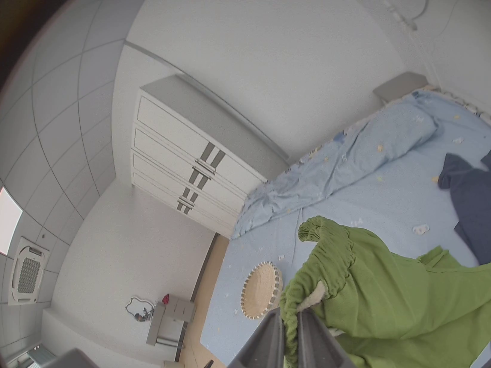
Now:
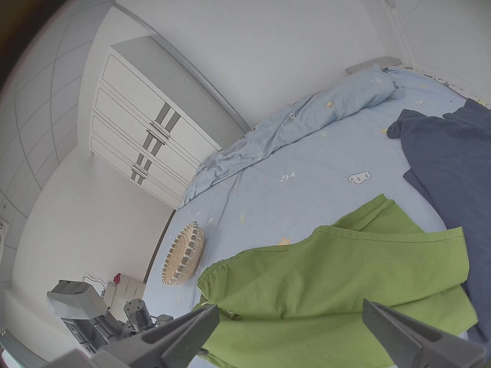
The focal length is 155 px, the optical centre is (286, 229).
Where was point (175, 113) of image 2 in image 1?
[220, 151]
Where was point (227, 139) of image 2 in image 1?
[269, 169]
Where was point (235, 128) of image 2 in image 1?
[274, 157]
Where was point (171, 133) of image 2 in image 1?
[217, 169]
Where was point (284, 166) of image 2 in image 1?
[349, 211]
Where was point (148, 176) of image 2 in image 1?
[194, 207]
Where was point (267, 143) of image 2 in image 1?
[325, 185]
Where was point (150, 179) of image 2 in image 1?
[196, 209]
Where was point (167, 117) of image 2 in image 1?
[212, 155]
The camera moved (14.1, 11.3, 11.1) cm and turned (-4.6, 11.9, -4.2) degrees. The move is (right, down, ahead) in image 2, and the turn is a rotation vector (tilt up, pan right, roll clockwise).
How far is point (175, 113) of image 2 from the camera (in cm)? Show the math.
Match in image 1: (220, 151)
Lens distortion: too large to triangulate
Estimated depth: about 91.4 cm
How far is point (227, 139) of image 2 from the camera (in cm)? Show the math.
Match in image 1: (269, 169)
Lens distortion: too large to triangulate
Estimated depth: about 130.6 cm
